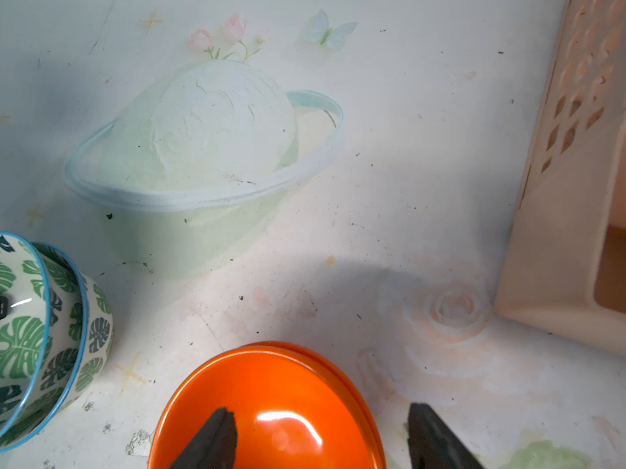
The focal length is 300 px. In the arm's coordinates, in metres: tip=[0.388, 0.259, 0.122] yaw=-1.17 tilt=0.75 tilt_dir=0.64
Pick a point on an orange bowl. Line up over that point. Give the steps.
Orange bowl: pixel (308, 435)
Going straight down, the gripper lands at: (332, 389)
Offset right in the picture ≈ -0.019 m
Offset up in the picture ≈ -0.028 m
Picture right, in the arm's axes = (cos(yaw), sin(yaw)) = (cos(-1.17), sin(-1.17)) = (0.390, -0.921)
Picture up, in the arm's axes = (-sin(yaw), cos(yaw)) = (0.921, 0.390)
Move = offset right × picture right + offset up × picture up = -0.019 × (0.390, -0.921) + (-0.028) × (0.921, 0.390) = (-0.033, 0.007) m
Target = tip + move = (0.388, 0.259) + (-0.033, 0.007) = (0.355, 0.266) m
Length of the move = √((-0.033)² + 0.007²) = 0.034 m
Lined up before moving (within 0.02 m)? 0.034 ≥ 0.02, so no
